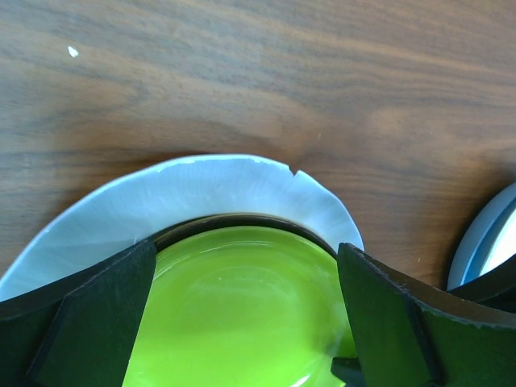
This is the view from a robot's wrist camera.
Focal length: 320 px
The lime green plate located at (244, 308): nearer than 100 mm to the end effector's fingertips?
Yes.
Left/right offset of the white plate located at (164, 195) with respect to the end effector? Report lengths in mm.
left by 34
How much does the wrist need to advance for the fingertips to be even with the white plate located at (164, 195)? Report lengths in mm. Leave out the unit.
10
